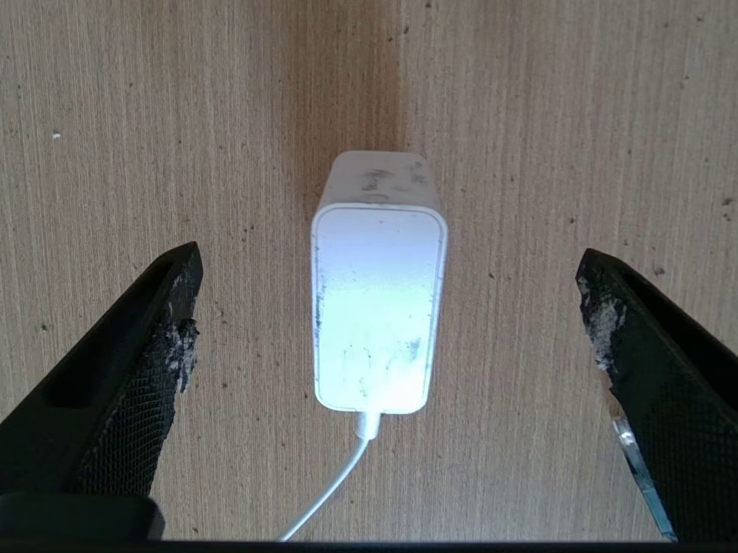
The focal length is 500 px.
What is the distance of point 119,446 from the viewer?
7.0 centimetres

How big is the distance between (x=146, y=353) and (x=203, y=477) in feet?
0.404

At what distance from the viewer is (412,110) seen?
0.163 m

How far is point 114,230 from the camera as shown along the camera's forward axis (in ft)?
0.564

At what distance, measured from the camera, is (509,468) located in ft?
0.583

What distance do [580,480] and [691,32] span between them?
151 millimetres

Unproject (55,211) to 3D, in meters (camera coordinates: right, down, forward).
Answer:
(-0.111, -0.023, 0.172)

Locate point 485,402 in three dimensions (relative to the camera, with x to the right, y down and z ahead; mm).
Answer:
(40, 44, 175)

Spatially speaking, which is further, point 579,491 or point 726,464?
point 579,491

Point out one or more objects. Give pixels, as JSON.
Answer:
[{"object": "adapter", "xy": [379, 302]}]

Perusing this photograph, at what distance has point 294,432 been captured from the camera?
0.179 metres

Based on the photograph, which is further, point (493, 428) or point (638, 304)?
point (493, 428)

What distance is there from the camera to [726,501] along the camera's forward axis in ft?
0.227

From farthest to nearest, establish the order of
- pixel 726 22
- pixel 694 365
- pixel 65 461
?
pixel 726 22 > pixel 694 365 > pixel 65 461

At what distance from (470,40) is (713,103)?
78 mm

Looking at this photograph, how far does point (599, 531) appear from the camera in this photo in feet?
0.591

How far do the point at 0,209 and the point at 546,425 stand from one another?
0.208 metres

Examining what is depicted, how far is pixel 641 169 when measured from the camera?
0.163 meters
